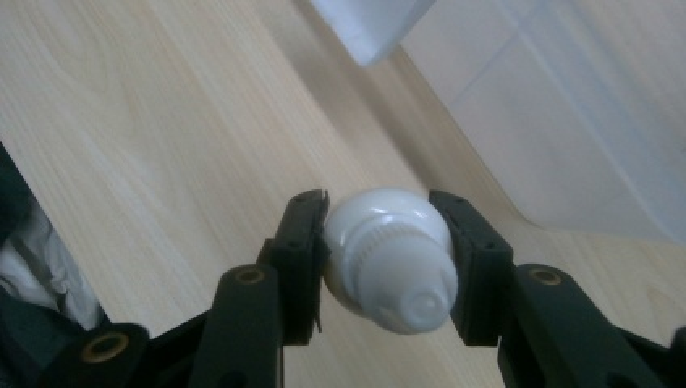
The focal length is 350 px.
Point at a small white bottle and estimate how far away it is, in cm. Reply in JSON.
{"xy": [389, 259], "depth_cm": 7.0}
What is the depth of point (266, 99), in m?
0.193
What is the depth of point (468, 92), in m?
0.167
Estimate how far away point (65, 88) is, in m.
0.195
